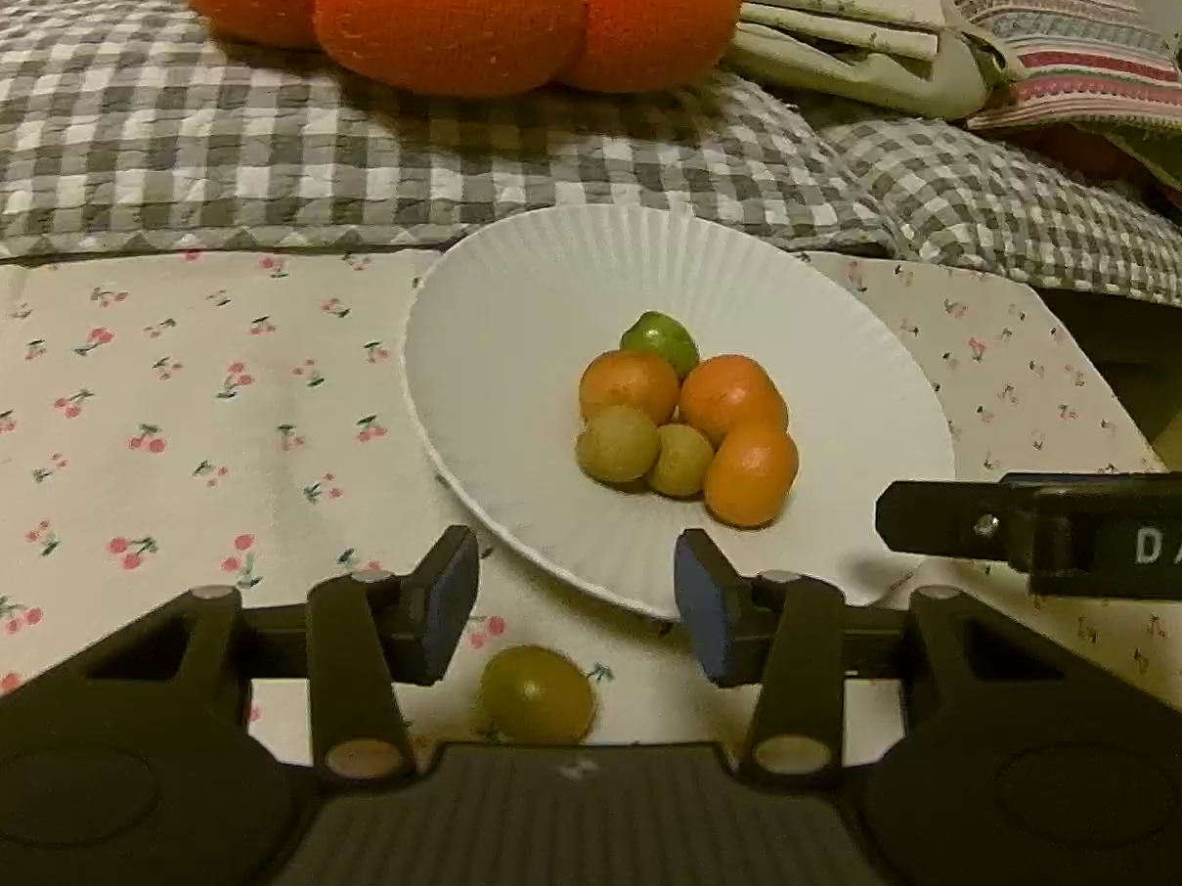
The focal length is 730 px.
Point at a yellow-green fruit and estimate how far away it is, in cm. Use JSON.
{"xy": [686, 455], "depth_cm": 24.9}
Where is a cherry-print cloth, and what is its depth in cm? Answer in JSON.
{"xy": [40, 455], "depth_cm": 21.3}
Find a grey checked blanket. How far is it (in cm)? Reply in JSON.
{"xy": [89, 119], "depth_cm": 28.3}
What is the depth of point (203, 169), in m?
0.30
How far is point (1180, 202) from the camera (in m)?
0.61
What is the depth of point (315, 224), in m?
0.32
